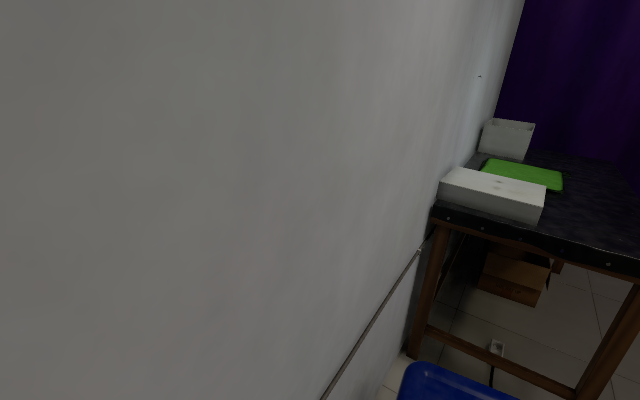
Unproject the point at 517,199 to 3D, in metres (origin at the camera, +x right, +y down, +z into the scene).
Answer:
(0.587, -0.001, 0.970)

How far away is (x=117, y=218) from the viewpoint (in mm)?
197

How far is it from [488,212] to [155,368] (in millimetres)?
1010

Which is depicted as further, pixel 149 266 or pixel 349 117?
pixel 349 117

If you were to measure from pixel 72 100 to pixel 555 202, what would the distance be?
135.4cm

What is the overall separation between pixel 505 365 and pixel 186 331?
1.247 meters

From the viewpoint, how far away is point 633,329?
894 millimetres

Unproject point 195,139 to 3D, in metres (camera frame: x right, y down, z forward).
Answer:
(-0.088, -0.043, 0.230)

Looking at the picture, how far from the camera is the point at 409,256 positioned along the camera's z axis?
1.007m

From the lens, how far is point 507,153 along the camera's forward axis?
1643 millimetres

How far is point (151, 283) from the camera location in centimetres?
23.1

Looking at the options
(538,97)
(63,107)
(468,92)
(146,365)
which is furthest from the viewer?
(538,97)

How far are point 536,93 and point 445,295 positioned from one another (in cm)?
132.3

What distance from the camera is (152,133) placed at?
7.94 inches

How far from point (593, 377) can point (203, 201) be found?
1.293 meters

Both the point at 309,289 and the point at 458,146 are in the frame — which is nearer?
the point at 309,289

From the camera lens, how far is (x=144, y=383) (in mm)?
250

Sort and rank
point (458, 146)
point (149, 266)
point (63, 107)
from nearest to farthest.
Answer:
point (63, 107) < point (149, 266) < point (458, 146)

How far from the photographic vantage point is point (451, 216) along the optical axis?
104.3 centimetres

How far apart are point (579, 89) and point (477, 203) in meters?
1.406

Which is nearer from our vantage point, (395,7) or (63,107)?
(63,107)

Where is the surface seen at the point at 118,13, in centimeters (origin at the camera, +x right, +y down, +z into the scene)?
(-10.4, -9.6, 16.9)

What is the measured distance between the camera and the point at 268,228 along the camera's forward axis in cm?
33.3
